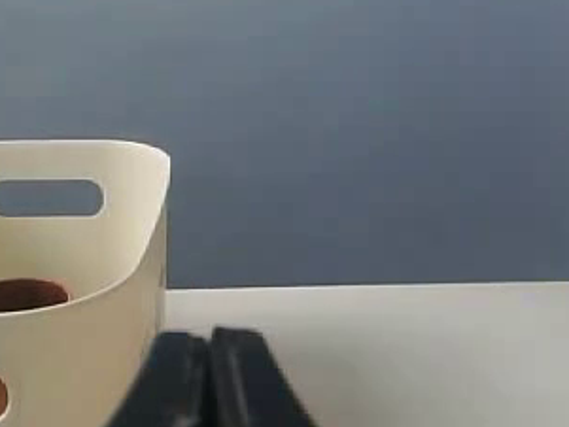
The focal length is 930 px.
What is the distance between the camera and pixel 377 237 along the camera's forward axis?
1052 millimetres

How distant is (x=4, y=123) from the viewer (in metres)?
0.970

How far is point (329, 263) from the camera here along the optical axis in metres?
1.060

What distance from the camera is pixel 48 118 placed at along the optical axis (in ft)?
3.185

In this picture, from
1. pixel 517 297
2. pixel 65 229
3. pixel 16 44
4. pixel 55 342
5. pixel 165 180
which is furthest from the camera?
pixel 16 44

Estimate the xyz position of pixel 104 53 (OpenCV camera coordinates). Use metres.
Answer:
(-0.187, -0.166, 0.951)

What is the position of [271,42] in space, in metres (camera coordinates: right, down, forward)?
(-0.013, -0.178, 0.962)

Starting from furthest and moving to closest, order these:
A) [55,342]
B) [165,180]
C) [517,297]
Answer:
1. [517,297]
2. [165,180]
3. [55,342]

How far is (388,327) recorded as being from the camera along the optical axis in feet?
2.143

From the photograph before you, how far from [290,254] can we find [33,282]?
0.542m

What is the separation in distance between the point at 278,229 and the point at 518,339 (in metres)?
0.436

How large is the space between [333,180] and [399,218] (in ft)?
0.285

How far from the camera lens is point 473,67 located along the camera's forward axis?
0.993 meters

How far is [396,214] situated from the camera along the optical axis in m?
1.044

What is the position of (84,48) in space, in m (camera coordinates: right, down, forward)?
(-0.208, -0.172, 0.947)

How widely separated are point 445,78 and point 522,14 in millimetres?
101

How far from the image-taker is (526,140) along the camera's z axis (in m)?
1.027

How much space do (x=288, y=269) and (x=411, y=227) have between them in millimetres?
144

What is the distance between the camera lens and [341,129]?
1.004 metres

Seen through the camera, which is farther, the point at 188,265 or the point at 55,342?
the point at 188,265

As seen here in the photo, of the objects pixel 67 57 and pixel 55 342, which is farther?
pixel 67 57

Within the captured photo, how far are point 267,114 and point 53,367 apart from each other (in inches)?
25.34

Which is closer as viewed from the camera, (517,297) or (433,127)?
(517,297)
